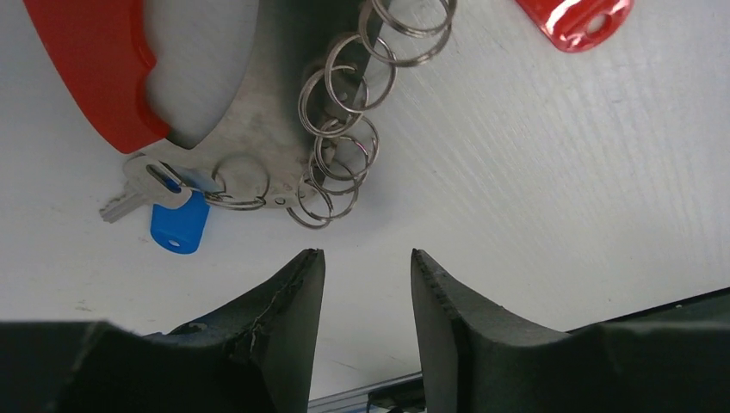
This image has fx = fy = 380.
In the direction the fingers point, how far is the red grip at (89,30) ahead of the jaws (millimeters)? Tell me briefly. That'd be 20 millimeters.
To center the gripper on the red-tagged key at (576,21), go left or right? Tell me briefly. Right, no doubt.
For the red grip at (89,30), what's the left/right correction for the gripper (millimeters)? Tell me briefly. 75 millimeters left.
